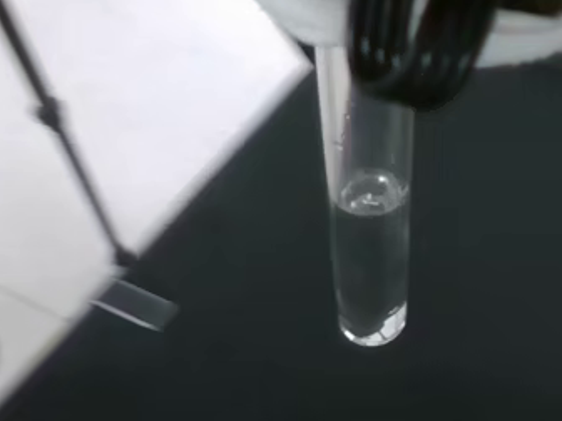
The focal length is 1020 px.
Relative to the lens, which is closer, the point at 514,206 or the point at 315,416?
the point at 315,416

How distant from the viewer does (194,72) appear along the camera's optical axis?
1.51 m

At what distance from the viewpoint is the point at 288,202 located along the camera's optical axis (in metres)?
0.55

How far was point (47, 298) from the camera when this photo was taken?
1.30m

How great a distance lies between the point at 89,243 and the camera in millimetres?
1360

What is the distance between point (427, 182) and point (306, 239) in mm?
73

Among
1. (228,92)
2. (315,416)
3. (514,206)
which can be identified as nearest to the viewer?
(315,416)

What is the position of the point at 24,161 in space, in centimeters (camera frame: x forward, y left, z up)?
(148.6, 37.4, 7.2)

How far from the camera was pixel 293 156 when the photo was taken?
575 millimetres

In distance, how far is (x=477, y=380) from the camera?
45.6 centimetres

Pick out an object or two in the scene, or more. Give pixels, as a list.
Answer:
- test tube (370, 244)

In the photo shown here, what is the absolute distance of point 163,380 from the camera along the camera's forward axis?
1.570ft

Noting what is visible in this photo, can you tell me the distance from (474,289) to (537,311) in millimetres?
31

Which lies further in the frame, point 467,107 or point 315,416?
point 467,107

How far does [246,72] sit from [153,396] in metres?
1.07

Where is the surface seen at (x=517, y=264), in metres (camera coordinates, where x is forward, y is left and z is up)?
(0.498, -0.114, -0.027)

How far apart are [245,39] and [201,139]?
0.713 feet

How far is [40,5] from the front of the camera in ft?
5.54
